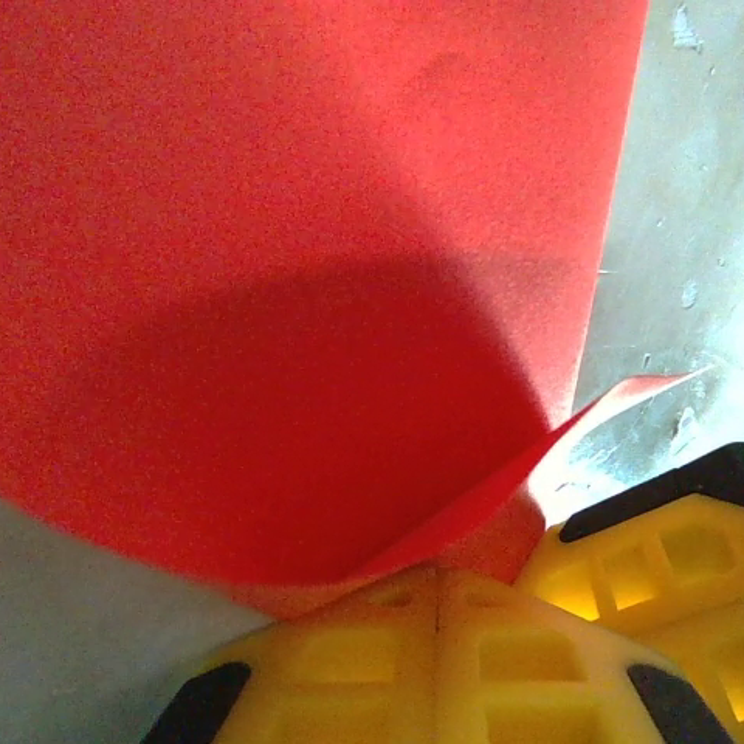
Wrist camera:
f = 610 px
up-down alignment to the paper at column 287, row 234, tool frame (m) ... 0.059 up
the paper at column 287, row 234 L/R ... left
